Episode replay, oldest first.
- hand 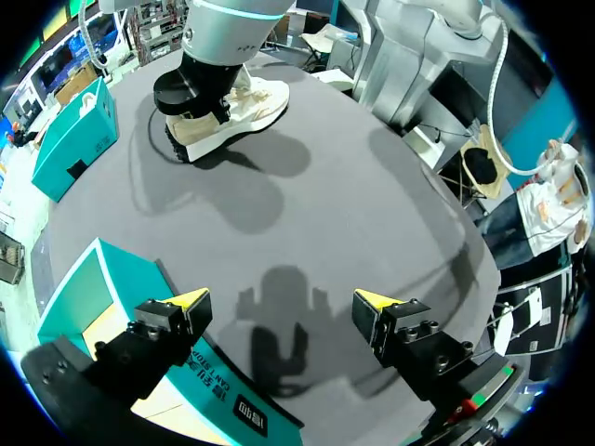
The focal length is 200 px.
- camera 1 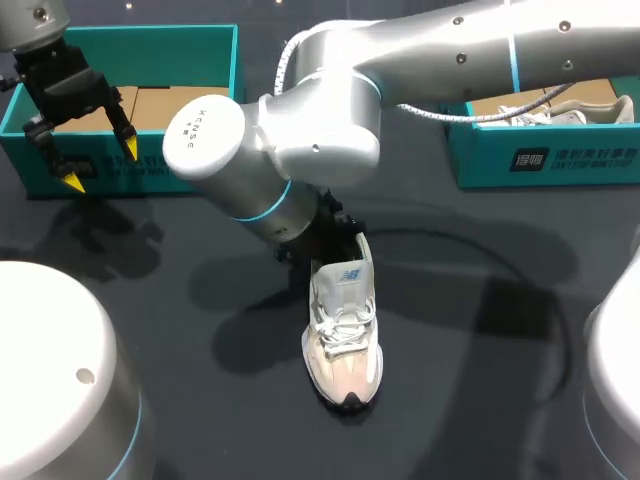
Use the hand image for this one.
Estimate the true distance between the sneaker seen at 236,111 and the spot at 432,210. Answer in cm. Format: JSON {"answer_cm": 46.2}
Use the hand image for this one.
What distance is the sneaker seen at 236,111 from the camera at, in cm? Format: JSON {"answer_cm": 31.2}
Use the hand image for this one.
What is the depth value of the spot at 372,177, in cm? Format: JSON {"answer_cm": 37.1}
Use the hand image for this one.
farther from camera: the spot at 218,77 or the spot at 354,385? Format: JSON {"answer": "spot at 354,385"}
